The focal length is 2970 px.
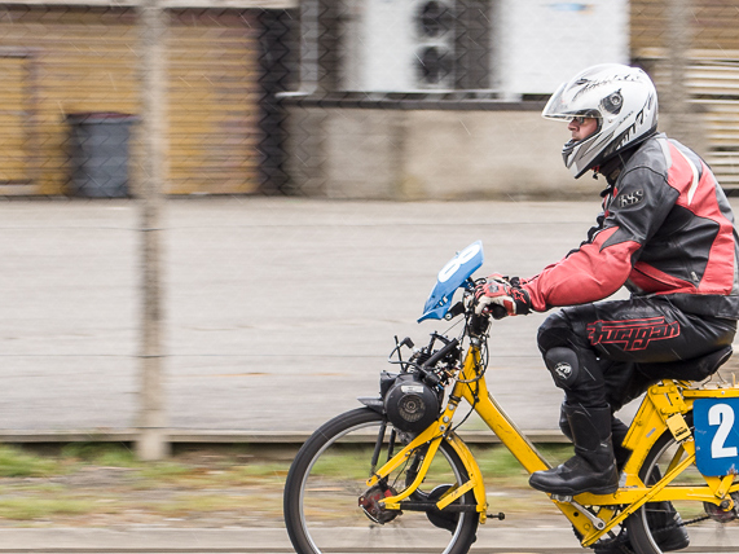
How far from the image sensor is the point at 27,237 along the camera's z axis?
16971 millimetres

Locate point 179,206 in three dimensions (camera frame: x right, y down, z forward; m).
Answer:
(-1.02, -0.38, 16.00)

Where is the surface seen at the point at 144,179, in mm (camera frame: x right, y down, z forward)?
(-1075, -466, 14219)

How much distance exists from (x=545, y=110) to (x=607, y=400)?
1061 millimetres

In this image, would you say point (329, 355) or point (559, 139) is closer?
point (559, 139)

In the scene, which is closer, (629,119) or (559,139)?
(629,119)

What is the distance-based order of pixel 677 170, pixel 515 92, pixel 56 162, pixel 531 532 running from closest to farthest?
pixel 677 170 < pixel 531 532 < pixel 56 162 < pixel 515 92

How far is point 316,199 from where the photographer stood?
56.9 feet

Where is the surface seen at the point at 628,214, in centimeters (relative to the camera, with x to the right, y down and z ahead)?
(87, -21, 1004)

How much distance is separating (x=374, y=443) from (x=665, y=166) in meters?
1.52

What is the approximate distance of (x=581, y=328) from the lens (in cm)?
1038

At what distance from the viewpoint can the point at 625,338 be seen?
33.6 ft

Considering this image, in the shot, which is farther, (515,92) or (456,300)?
(515,92)

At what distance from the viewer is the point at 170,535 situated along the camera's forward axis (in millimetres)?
12508

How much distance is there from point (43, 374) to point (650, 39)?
4.07 metres

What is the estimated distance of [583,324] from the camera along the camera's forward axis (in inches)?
409

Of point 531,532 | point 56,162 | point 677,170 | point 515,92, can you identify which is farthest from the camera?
point 515,92

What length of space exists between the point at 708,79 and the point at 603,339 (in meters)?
8.40

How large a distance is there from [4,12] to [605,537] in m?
6.98

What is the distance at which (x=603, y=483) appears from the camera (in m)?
10.5

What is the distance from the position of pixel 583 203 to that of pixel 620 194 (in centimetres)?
630

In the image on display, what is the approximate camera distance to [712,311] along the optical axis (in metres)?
10.3

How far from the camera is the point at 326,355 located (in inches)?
730
